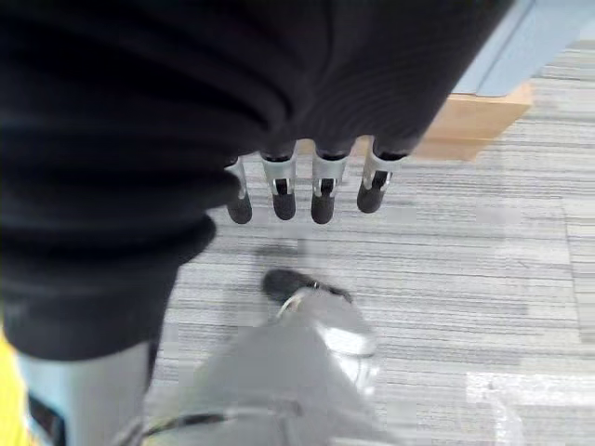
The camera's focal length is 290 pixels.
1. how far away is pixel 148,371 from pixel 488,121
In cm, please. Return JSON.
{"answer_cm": 61.8}
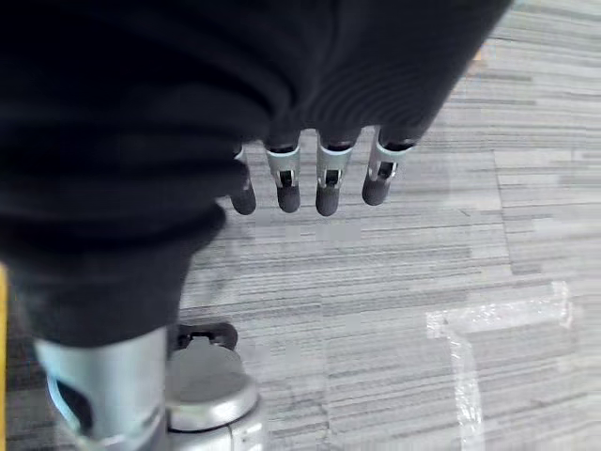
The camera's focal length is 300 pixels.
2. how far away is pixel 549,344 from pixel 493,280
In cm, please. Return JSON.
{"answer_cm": 18.5}
